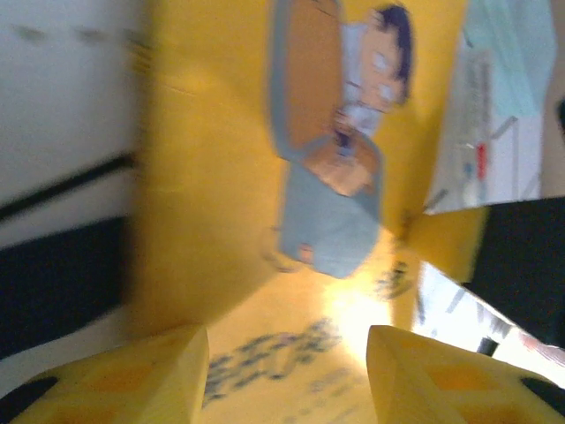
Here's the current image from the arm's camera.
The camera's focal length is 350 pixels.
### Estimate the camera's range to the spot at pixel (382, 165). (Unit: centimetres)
14.7 centimetres

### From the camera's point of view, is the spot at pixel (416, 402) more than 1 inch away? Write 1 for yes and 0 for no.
1

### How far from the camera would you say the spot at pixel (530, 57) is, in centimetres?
23.3 centimetres

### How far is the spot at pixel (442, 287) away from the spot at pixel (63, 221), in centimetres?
24.6 centimetres

